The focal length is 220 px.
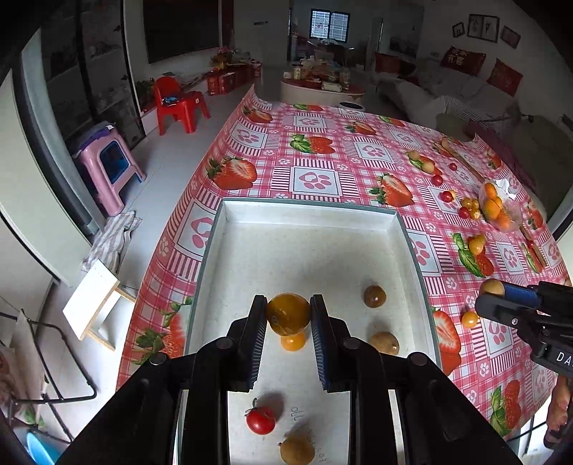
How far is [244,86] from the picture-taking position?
2.641m

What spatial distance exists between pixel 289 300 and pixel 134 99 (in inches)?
81.17

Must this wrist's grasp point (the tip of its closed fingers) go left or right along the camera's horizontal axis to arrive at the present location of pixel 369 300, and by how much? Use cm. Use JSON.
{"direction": "right", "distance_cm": 7.5}

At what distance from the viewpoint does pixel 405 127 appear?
52.4cm

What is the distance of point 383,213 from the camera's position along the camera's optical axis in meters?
0.246

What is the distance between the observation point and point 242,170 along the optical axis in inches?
12.82

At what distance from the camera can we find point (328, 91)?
4.487 feet

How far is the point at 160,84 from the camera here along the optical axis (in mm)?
1286

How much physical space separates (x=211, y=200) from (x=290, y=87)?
1.689 meters

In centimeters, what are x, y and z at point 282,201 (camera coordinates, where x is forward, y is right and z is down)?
(24.1, -0.7, -4.8)

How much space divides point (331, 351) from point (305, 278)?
143 mm

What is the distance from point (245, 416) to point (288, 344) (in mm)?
72

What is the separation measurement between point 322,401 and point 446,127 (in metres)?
1.601

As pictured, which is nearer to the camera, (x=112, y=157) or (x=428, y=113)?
(x=112, y=157)

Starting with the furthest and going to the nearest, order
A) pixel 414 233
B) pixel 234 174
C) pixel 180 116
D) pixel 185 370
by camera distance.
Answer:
pixel 180 116
pixel 234 174
pixel 414 233
pixel 185 370

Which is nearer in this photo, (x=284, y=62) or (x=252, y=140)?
(x=252, y=140)

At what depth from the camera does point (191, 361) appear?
7.2 cm

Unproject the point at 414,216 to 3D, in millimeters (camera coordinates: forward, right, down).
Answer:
(291, 189, -42)

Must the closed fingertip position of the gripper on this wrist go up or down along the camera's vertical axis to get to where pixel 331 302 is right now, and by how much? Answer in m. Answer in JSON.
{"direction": "down", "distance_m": 0.021}

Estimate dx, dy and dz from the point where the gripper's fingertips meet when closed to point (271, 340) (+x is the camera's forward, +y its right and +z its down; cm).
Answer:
(4.8, -1.4, 4.8)

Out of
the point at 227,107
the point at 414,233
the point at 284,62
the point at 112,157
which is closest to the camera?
the point at 414,233

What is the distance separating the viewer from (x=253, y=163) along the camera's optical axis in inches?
13.50

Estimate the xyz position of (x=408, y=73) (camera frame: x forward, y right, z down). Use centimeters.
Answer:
(225.0, 184.7, -263.6)

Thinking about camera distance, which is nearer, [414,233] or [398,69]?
[414,233]

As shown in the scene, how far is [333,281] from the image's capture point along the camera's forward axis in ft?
0.717

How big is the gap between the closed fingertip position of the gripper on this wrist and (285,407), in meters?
0.097

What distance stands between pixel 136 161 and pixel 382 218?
5.849 ft
